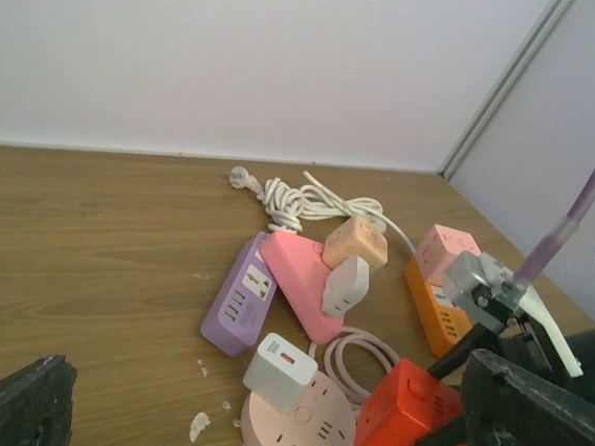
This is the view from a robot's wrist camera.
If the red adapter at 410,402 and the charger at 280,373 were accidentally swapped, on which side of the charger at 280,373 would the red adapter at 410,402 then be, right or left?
Left.
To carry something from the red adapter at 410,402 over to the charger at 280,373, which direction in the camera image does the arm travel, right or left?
Left.
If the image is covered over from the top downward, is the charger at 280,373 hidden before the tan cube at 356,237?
No.
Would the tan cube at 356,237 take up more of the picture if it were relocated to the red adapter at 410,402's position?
Yes.
